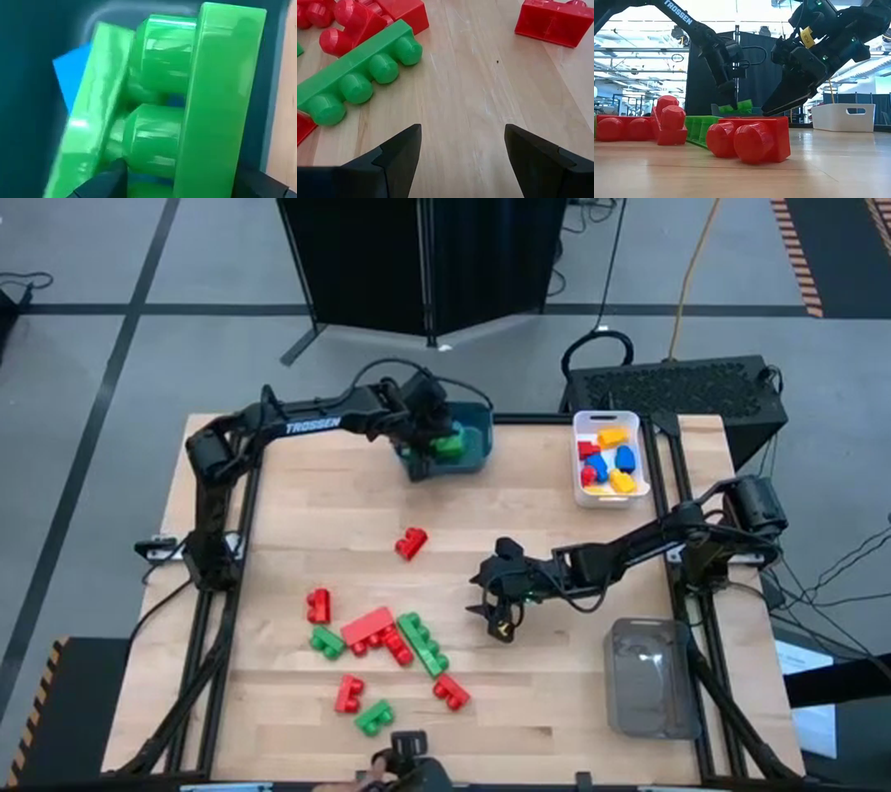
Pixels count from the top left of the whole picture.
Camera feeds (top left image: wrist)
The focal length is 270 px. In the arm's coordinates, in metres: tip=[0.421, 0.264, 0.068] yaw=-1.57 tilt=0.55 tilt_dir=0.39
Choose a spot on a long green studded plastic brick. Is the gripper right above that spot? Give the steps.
Long green studded plastic brick: pixel (205, 131)
Where the gripper would land: (170, 173)
Error right in the picture ≈ 0.015 m
Error up in the picture ≈ 0.013 m
Picture right, in the arm's axes = (cos(yaw), sin(yaw)) = (cos(-1.57), sin(-1.57)) = (0.001, -1.000)
Picture up, in the arm's axes = (-sin(yaw), cos(yaw)) = (1.000, 0.001)
Move = error right × picture right + error up × picture up = 0.015 × (0.001, -1.000) + 0.013 × (1.000, 0.001) = (0.013, -0.015) m
Goal = tip + move = (0.421, 0.264) + (0.013, -0.015) = (0.434, 0.249) m
Distance to move = √(0.013² + (-0.015)²) = 0.01985 m
Lined up (within 0.02 m)? 0.01985 < 0.02, so yes
